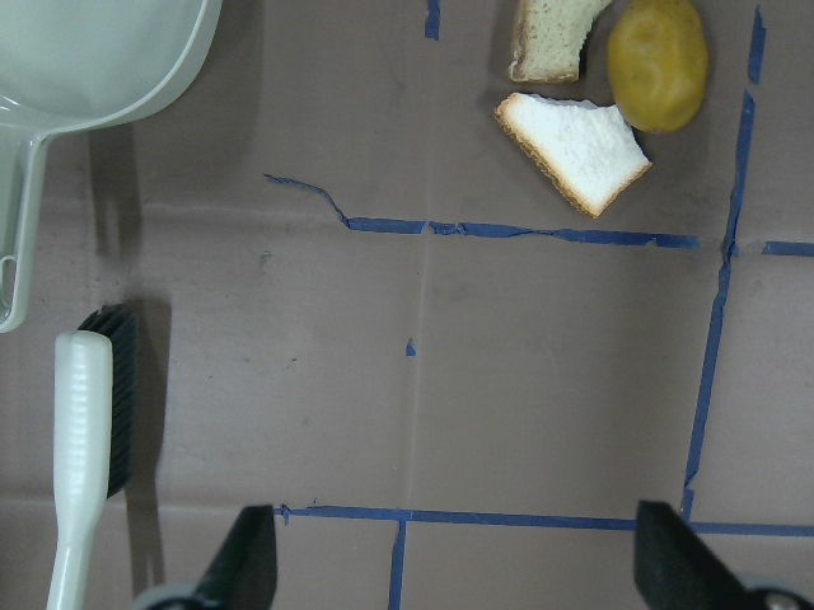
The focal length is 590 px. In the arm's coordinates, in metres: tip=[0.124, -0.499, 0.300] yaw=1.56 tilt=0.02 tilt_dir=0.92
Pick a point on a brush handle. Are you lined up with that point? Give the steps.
Brush handle: at (83, 362)
Where the gripper would land: (419, 330)
Error right in the picture ≈ -0.233 m
Error up in the picture ≈ -0.008 m
Picture right, in the arm's axes = (cos(yaw), sin(yaw)) = (cos(1.56), sin(1.56)) = (0.011, 1.000)
Picture up, in the arm's axes = (-sin(yaw), cos(yaw)) = (-1.000, 0.011)
Move = error right * picture right + error up * picture up = -0.233 * (0.011, 1.000) + (-0.008) * (-1.000, 0.011) = (0.005, -0.233) m
Goal = tip + move = (0.124, -0.499) + (0.005, -0.233) = (0.129, -0.732) m
Length of the move = sqrt(0.005^2 + (-0.233)^2) = 0.233 m
Lined up (within 0.02 m)? 0.233 >= 0.02, so no
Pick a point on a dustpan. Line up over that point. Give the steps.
Dustpan: at (85, 64)
Where the gripper would land: (419, 330)
Error right in the picture ≈ -0.237 m
Error up in the picture ≈ 0.202 m
Picture right, in the arm's axes = (cos(yaw), sin(yaw)) = (cos(1.56), sin(1.56)) = (0.011, 1.000)
Picture up, in the arm's axes = (-sin(yaw), cos(yaw)) = (-1.000, 0.011)
Move = error right * picture right + error up * picture up = -0.237 * (0.011, 1.000) + 0.202 * (-1.000, 0.011) = (-0.205, -0.235) m
Goal = tip + move = (0.124, -0.499) + (-0.205, -0.235) = (-0.081, -0.734) m
Length of the move = sqrt((-0.205)^2 + (-0.235)^2) = 0.312 m
Lined up already (within 0.02 m)? 0.312 >= 0.02, so no
